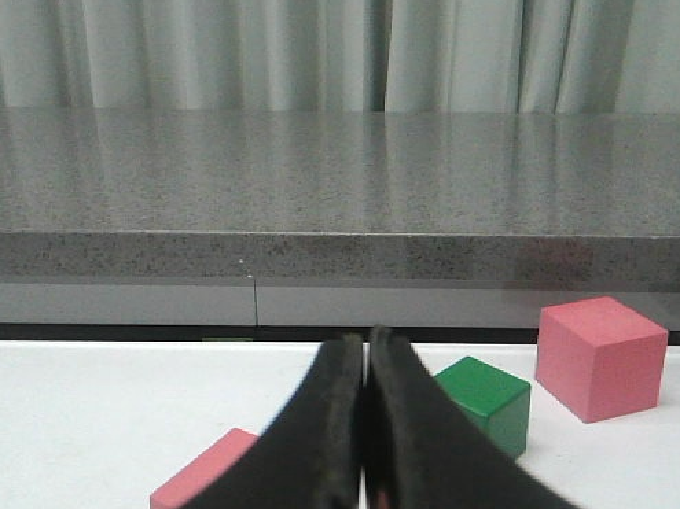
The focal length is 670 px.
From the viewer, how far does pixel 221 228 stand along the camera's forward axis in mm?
556

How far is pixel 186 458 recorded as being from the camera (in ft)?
1.443

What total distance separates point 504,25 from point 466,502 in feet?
3.623

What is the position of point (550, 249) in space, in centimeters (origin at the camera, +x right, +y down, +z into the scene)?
(16.7, -0.4, 53.1)

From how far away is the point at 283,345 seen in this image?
573 mm

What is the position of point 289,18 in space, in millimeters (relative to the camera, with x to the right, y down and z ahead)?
(-84, -391, 1107)

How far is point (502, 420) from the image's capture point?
0.401 metres

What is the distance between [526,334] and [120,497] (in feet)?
1.107

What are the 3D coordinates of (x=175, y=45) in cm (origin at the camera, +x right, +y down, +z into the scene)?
(-27.8, -35.3, 114.0)

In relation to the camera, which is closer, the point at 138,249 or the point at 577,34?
the point at 138,249

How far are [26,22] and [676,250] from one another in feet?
3.536

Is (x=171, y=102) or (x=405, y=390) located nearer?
(x=405, y=390)

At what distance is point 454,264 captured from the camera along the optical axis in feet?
1.785

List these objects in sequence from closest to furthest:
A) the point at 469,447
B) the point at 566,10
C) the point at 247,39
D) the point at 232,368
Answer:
the point at 469,447
the point at 232,368
the point at 566,10
the point at 247,39

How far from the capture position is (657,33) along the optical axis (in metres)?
1.083

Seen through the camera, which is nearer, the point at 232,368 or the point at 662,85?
the point at 232,368

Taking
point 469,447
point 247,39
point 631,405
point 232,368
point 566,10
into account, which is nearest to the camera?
point 469,447

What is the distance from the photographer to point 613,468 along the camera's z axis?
1.372 feet

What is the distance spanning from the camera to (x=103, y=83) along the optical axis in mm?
1159

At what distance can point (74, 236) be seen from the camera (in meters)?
0.554

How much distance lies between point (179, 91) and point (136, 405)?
31.07 inches

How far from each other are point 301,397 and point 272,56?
1.092 meters

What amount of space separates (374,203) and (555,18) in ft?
2.078
